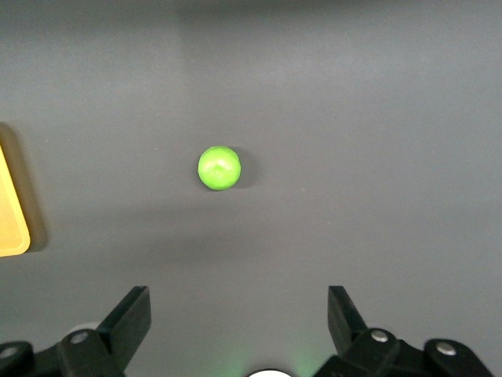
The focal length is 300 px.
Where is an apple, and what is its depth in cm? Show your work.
Pixel: (219, 168)
Endpoints: (219, 146), (219, 190)
Size in pixels = 190 - 146 = 44 px
Actual size ≈ 7.6 cm
Distance = focal length · actual size / size in pixels = 300 · 7.6 / 44 = 51.8 cm
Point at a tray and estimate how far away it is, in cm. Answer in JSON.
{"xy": [9, 228], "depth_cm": 60.4}
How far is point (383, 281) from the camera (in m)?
0.64
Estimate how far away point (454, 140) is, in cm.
56.8
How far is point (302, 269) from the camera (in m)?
0.64
